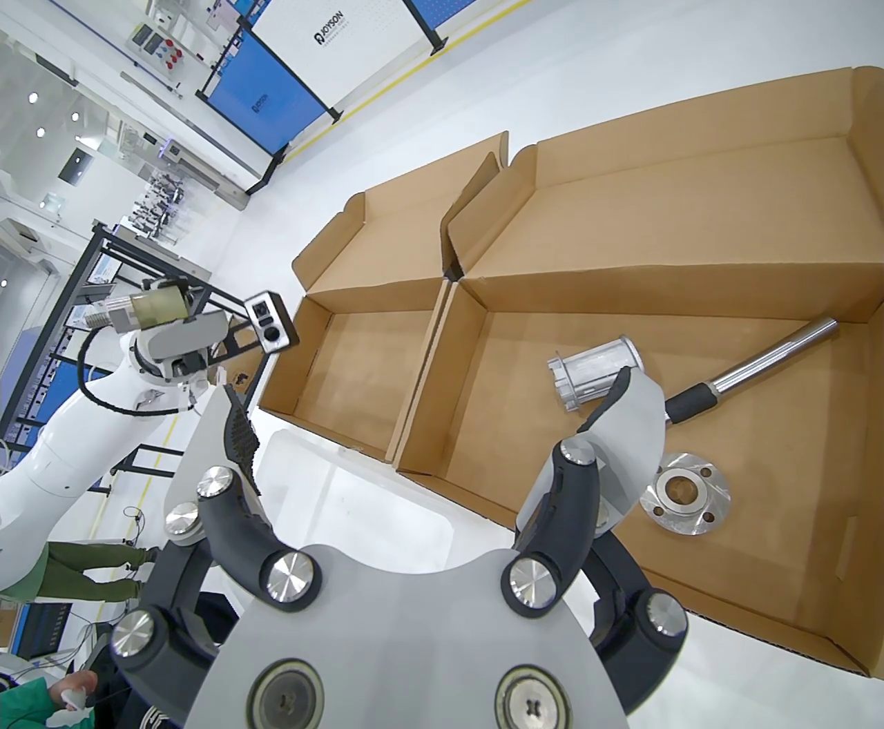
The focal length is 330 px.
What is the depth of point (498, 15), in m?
2.073
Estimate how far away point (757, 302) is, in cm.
21.9
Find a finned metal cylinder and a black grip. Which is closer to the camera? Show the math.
Finned metal cylinder: pixel (594, 372), depth ≈ 25.7 cm
Black grip: pixel (692, 403), depth ≈ 23.2 cm
Compare the depths: 23.2 < 25.7
Answer: black grip
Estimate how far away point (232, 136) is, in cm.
351.1
